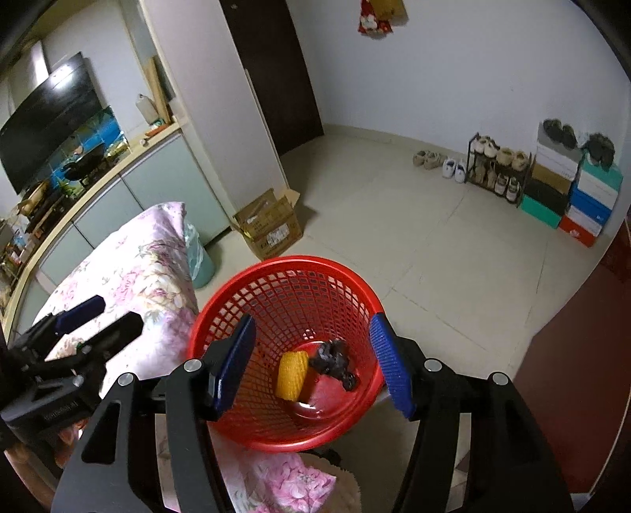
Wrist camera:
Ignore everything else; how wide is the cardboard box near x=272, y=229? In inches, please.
~11.9 inches

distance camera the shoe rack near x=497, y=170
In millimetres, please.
~1066 millimetres

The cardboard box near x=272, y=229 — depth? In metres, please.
~1.146 metres

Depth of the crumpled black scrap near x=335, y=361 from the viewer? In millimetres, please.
~310 millimetres

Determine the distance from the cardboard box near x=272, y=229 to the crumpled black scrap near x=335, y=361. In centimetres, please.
~91.0 centimetres

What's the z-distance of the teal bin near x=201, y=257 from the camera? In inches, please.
~45.7 inches

